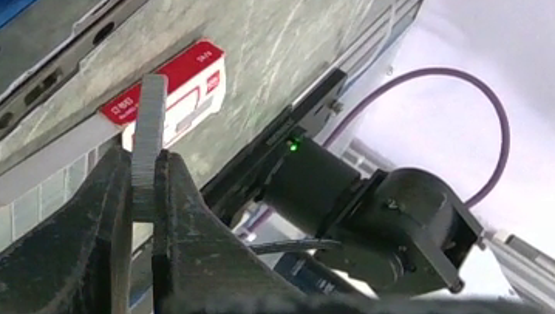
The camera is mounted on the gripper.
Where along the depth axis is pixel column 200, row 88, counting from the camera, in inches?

11.4 inches

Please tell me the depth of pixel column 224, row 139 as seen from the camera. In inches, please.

16.8 inches

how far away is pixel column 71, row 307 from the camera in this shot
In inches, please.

2.5 inches

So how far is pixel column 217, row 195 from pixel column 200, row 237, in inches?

14.6 inches

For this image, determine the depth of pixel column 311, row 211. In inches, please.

19.7 inches

